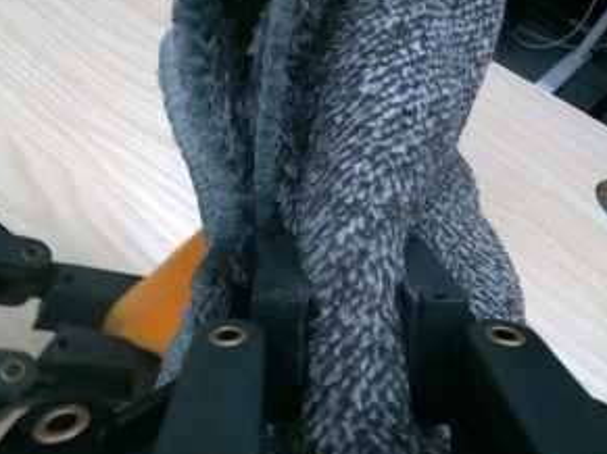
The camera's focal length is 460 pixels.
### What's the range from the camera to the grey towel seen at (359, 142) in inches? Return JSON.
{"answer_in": 3.2}

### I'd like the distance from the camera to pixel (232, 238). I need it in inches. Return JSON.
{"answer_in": 3.6}

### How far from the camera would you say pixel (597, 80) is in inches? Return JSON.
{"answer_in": 65.3}

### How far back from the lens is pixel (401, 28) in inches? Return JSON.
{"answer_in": 3.3}

